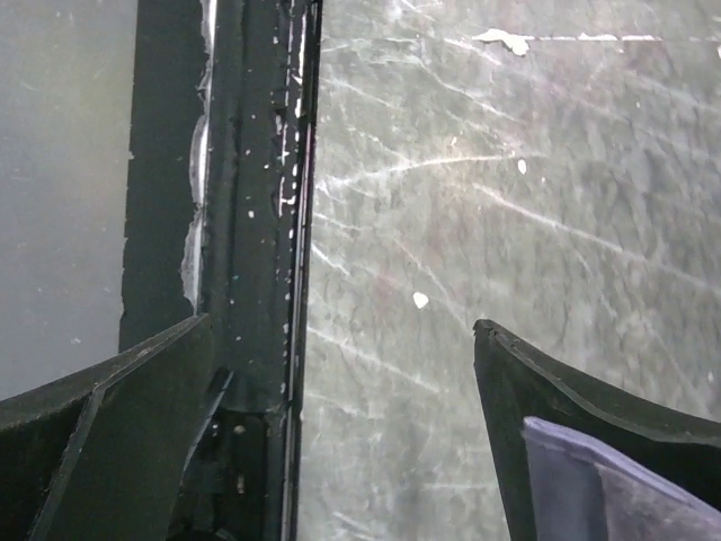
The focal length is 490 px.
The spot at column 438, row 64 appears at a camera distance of 32 cm.
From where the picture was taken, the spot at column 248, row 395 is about 32 cm away.
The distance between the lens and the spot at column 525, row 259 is 31 cm.
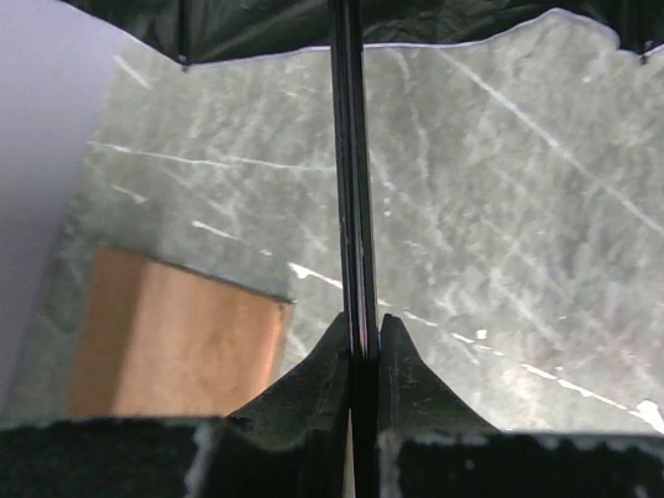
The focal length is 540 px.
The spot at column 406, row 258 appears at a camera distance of 42 cm.
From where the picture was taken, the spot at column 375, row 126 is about 44 cm away.
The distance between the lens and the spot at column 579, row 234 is 37 cm.
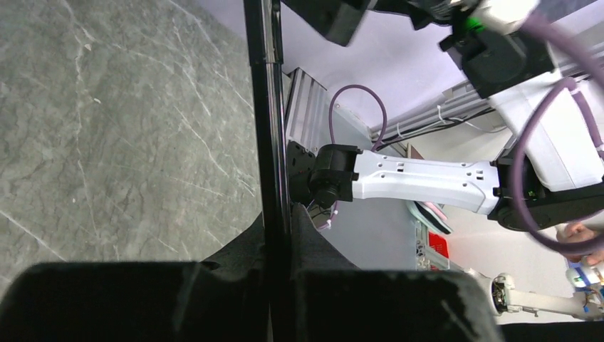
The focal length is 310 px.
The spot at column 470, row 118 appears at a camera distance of 69 cm.
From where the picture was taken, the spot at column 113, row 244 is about 36 cm away.
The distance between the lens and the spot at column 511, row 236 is 202 cm.
